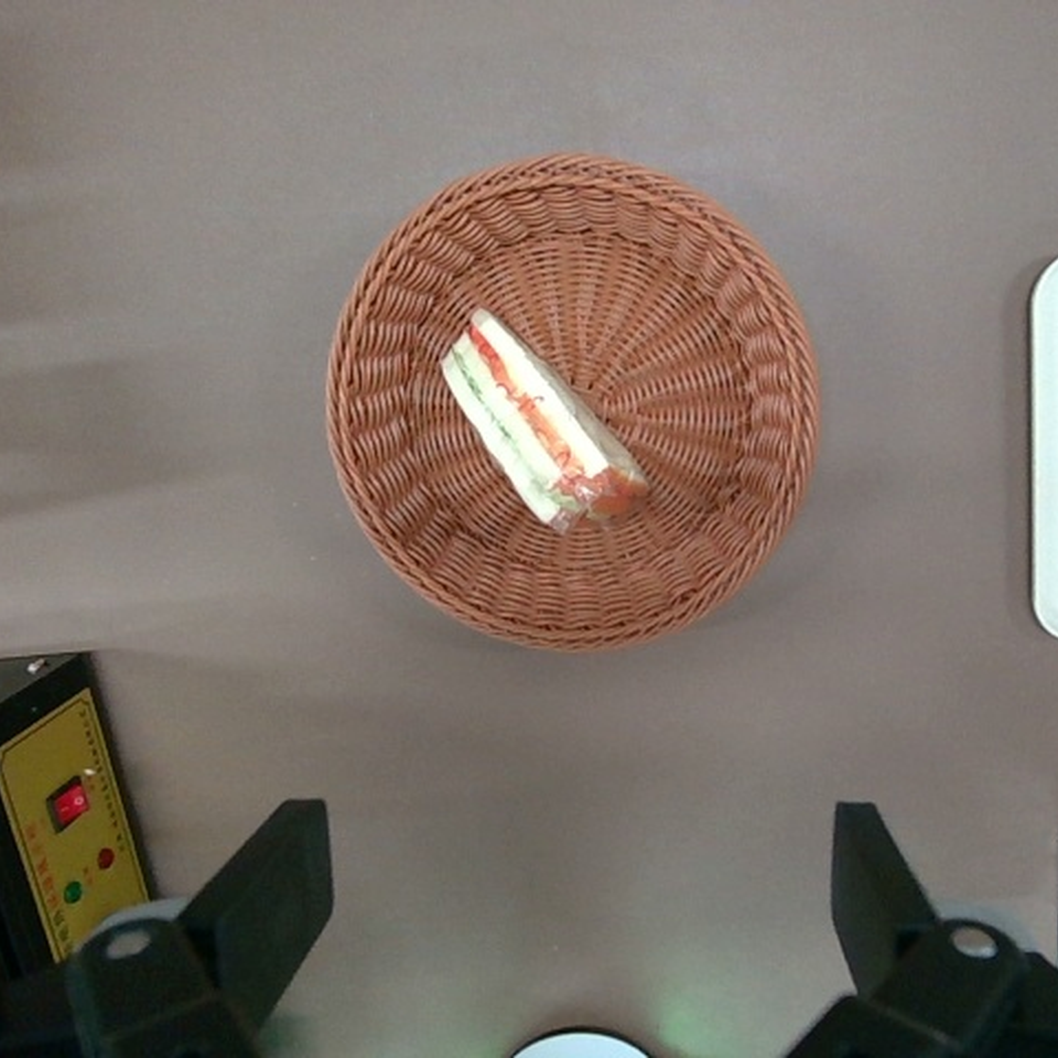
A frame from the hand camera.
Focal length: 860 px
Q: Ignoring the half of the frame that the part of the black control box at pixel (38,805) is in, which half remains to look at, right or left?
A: right
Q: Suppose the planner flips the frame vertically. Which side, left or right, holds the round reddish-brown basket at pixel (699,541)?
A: right
